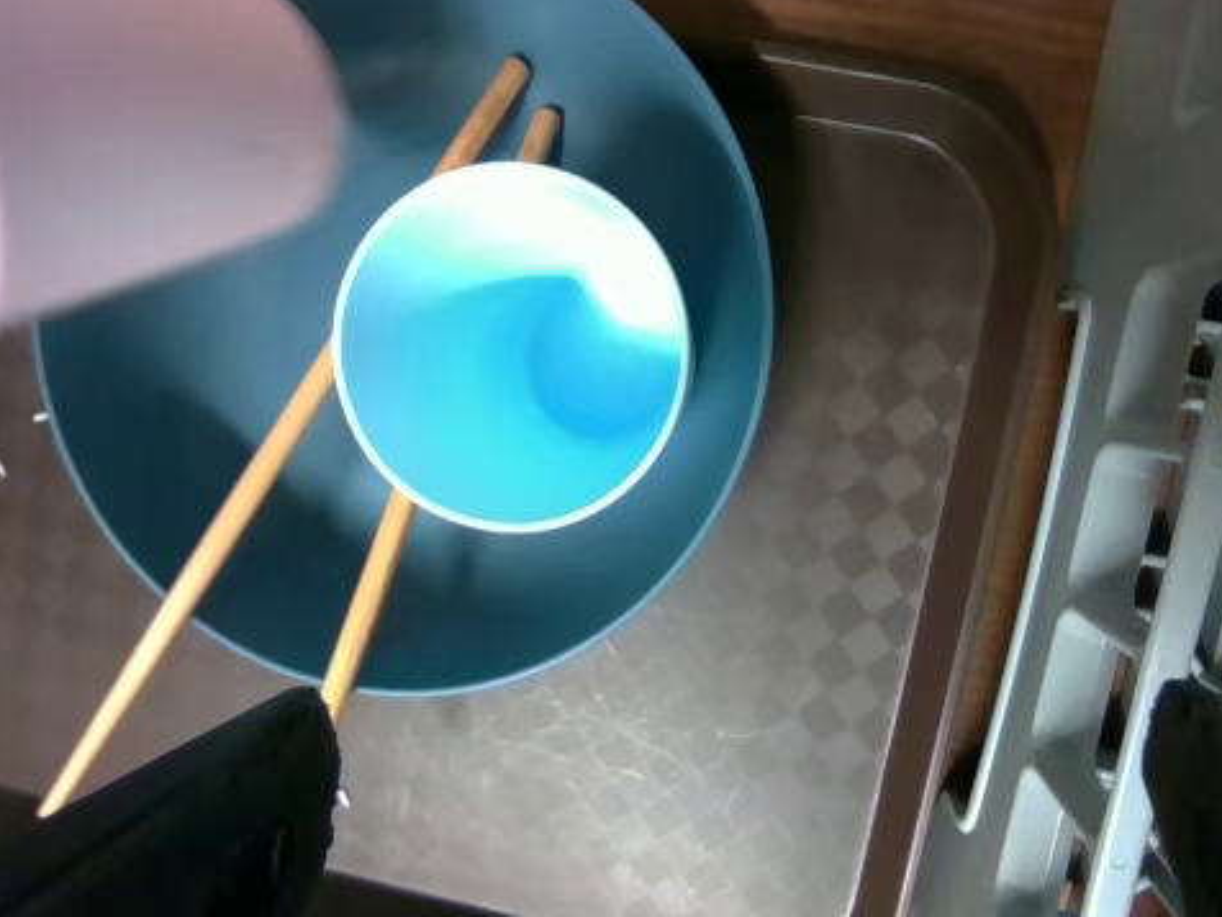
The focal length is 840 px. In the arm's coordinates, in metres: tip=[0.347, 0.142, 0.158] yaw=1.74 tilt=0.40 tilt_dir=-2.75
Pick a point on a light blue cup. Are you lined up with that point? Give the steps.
Light blue cup: pixel (509, 309)
Where the gripper would land: (772, 542)
Gap right in the picture ~ -0.077 m
Gap up in the picture ~ 0.070 m
Picture right, in the arm's axes = (cos(yaw), sin(yaw)) = (cos(1.74), sin(1.74)) = (-0.168, 0.986)
Picture up, in the arm's axes = (-sin(yaw), cos(yaw)) = (-0.986, -0.168)
Move = gap right * picture right + gap up * picture up = -0.077 * (-0.168, 0.986) + 0.070 * (-0.986, -0.168) = (-0.056, -0.088) m
Goal = tip + move = (0.347, 0.142) + (-0.056, -0.088) = (0.291, 0.054) m
Distance to move = sqrt((-0.056)**2 + (-0.088)**2) = 0.104 m
Lined up (within 0.02 m)? 0.104 >= 0.02, so no
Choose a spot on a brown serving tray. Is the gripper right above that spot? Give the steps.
Brown serving tray: pixel (691, 777)
Where the gripper would land: (772, 542)
Gap right in the picture ~ -0.025 m
Gap up in the picture ~ -0.077 m
Picture right, in the arm's axes = (cos(yaw), sin(yaw)) = (cos(1.74), sin(1.74)) = (-0.168, 0.986)
Picture up, in the arm's axes = (-sin(yaw), cos(yaw)) = (-0.986, -0.168)
Move = gap right * picture right + gap up * picture up = -0.025 * (-0.168, 0.986) + (-0.077) * (-0.986, -0.168) = (0.080, -0.012) m
Goal = tip + move = (0.347, 0.142) + (0.080, -0.012) = (0.427, 0.130) m
Distance to move = sqrt(0.080**2 + (-0.012)**2) = 0.081 m
Lined up (within 0.02 m)? 0.081 >= 0.02, so no
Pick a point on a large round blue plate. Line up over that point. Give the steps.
Large round blue plate: pixel (173, 366)
Where the gripper would land: (772, 542)
Gap right in the picture ~ -0.183 m
Gap up in the picture ~ 0.054 m
Picture right, in the arm's axes = (cos(yaw), sin(yaw)) = (cos(1.74), sin(1.74)) = (-0.168, 0.986)
Picture up, in the arm's axes = (-sin(yaw), cos(yaw)) = (-0.986, -0.168)
Move = gap right * picture right + gap up * picture up = -0.183 * (-0.168, 0.986) + 0.054 * (-0.986, -0.168) = (-0.022, -0.190) m
Goal = tip + move = (0.347, 0.142) + (-0.022, -0.190) = (0.325, -0.048) m
Distance to move = sqrt((-0.022)**2 + (-0.190)**2) = 0.191 m
Lined up before the move (within 0.02 m)? 0.191 >= 0.02, so no
